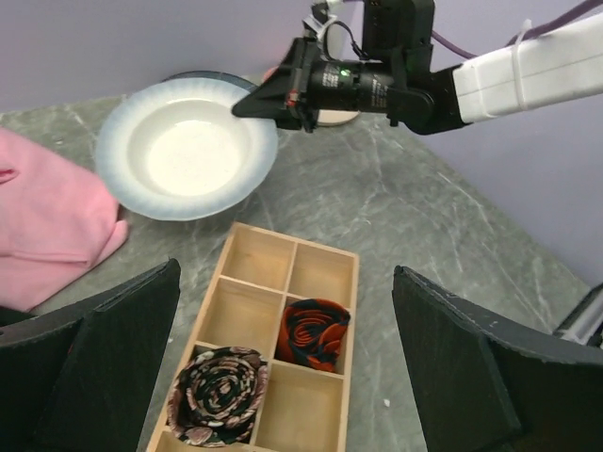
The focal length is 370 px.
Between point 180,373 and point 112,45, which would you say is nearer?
point 180,373

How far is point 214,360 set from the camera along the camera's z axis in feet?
1.062

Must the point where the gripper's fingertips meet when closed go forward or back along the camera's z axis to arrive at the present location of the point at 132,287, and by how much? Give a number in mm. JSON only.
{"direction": "back", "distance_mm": 37}

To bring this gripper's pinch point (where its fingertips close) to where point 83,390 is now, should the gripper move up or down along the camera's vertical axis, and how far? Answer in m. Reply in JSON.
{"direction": "down", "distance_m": 0.020}

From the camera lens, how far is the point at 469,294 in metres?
0.527

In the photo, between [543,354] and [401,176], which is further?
[401,176]

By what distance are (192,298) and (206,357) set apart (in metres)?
0.125

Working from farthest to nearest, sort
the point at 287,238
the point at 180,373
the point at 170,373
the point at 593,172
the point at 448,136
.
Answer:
the point at 448,136 → the point at 593,172 → the point at 287,238 → the point at 170,373 → the point at 180,373

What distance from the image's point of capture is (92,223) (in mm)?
442

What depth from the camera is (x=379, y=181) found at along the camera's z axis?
64.4cm

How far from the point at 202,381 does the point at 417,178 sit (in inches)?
20.27

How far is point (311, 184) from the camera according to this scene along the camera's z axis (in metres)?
0.599

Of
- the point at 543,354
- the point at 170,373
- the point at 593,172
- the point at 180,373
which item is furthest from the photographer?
the point at 593,172

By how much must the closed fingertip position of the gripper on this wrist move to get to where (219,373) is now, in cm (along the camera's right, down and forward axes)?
(-6.7, 11.3, 18.0)

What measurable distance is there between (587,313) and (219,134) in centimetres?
60.0

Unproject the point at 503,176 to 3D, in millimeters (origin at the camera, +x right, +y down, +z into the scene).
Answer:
(372, -95, 670)

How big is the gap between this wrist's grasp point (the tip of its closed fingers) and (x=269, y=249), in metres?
0.311

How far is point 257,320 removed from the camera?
420 mm

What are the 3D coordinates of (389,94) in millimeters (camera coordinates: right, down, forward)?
(93, -139, 381)

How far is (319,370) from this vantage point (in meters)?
0.353

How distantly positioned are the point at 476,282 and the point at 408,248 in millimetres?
111

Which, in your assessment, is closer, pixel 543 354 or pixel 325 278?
pixel 543 354

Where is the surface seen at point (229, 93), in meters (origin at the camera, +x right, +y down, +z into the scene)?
(-0.091, -0.173, 0.472)

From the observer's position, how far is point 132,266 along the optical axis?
0.436 meters

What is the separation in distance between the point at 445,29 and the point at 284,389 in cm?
66.7

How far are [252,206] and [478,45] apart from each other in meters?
0.484

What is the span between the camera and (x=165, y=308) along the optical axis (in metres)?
0.134
